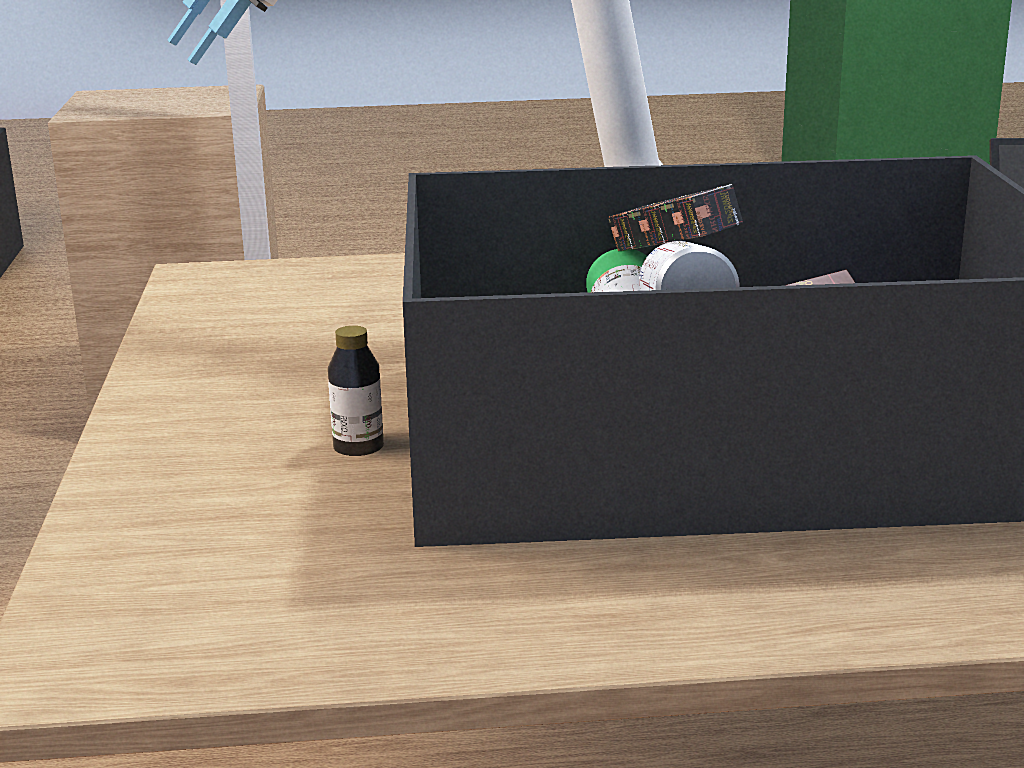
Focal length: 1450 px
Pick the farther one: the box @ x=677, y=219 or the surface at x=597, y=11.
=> The surface at x=597, y=11 is more distant.
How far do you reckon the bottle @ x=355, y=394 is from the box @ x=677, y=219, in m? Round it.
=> Roughly 0.3 m in a straight line.
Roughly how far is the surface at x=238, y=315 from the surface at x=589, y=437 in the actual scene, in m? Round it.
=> About 0.7 m, straight-line.
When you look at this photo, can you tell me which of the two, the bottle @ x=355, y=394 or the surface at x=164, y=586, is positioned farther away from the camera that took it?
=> Farther: the bottle @ x=355, y=394
